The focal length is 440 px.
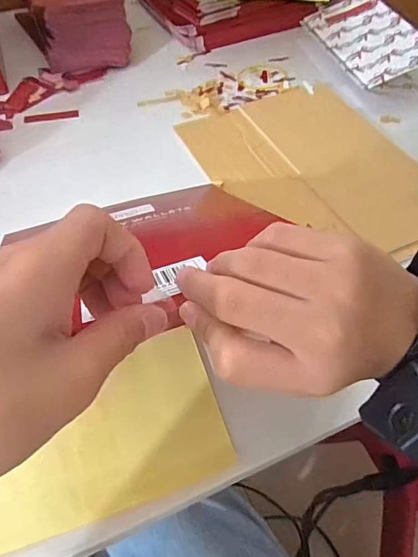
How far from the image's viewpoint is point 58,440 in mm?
271

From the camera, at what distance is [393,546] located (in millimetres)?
554

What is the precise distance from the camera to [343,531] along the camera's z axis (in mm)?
724

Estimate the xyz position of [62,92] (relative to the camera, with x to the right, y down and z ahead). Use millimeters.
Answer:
(-174, -222, 530)

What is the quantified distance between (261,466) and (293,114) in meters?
0.372

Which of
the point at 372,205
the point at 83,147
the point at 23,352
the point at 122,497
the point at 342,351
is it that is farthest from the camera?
the point at 83,147

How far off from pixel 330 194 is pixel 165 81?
0.887ft

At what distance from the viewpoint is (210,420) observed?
0.917ft

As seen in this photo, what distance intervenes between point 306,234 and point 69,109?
0.422m

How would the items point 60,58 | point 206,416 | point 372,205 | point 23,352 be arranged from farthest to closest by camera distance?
point 60,58, point 372,205, point 206,416, point 23,352

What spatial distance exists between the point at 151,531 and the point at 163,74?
501 mm

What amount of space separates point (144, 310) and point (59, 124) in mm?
391

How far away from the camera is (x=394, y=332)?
7.36 inches

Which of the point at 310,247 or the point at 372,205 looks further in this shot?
the point at 372,205

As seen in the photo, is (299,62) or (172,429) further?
(299,62)

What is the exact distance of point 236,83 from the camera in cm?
54.0

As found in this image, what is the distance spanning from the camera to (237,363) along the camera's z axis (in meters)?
0.166

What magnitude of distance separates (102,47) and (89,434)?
0.478 m

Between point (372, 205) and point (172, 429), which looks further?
point (372, 205)

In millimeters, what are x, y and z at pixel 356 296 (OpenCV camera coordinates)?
(58, 7, 170)

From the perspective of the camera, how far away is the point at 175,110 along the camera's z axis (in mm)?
506

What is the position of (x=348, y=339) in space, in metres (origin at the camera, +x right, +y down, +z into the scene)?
(0.053, 0.023, 0.166)

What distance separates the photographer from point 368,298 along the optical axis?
0.573 ft
